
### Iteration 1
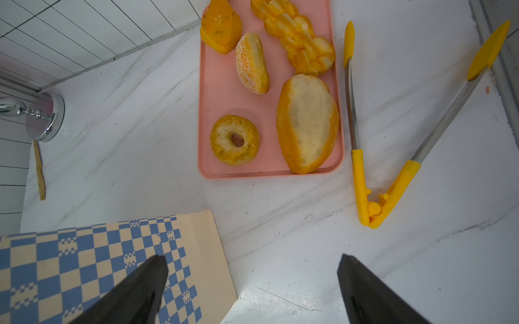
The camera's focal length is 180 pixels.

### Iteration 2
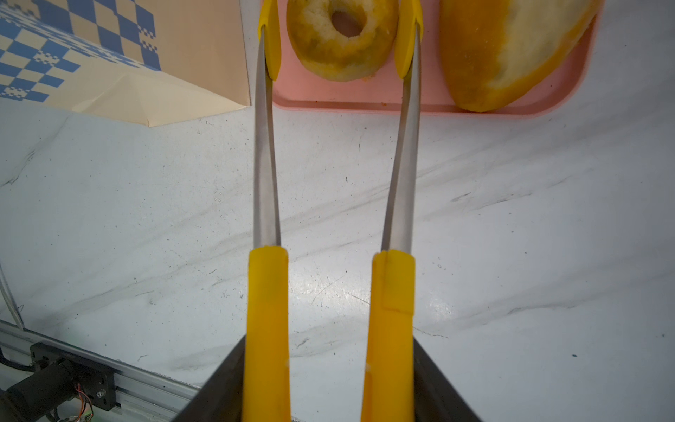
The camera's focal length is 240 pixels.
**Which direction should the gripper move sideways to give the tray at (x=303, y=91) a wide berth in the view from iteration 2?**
right

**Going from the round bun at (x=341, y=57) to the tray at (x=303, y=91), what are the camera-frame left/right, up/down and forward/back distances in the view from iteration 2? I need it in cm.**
left: 3.6, down: 0.3, forward: 4.9

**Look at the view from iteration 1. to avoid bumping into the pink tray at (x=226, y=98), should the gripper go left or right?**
right

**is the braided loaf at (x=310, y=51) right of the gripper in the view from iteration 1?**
Yep.

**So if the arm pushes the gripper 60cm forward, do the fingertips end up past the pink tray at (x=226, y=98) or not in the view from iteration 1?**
Yep.

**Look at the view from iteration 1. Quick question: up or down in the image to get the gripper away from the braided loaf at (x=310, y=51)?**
down

